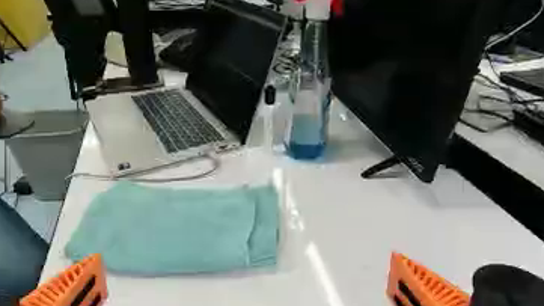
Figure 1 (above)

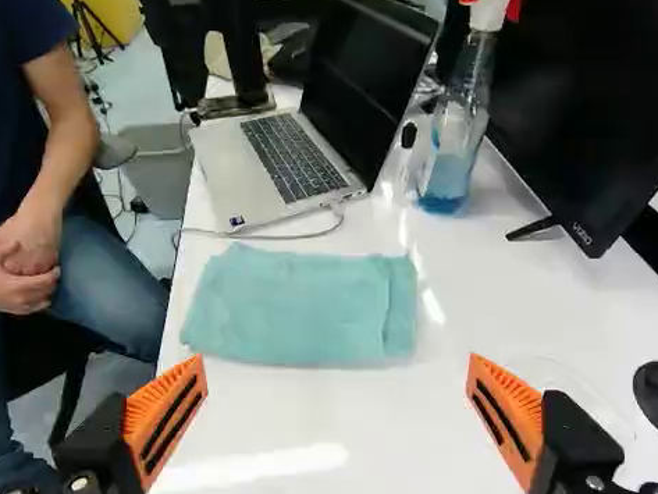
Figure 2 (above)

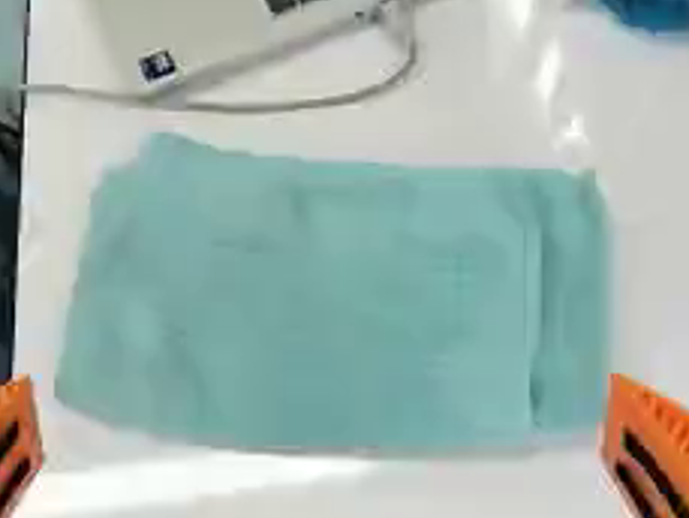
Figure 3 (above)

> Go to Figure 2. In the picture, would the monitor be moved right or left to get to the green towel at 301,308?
left
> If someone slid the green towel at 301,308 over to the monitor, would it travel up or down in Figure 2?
up
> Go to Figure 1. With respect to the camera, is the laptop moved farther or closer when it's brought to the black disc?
closer
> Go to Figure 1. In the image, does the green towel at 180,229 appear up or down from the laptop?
down
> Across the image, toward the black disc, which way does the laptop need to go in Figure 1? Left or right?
right
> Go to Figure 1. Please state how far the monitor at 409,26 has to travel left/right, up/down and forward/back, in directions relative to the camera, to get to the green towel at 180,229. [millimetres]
left 292, then down 260, then back 40
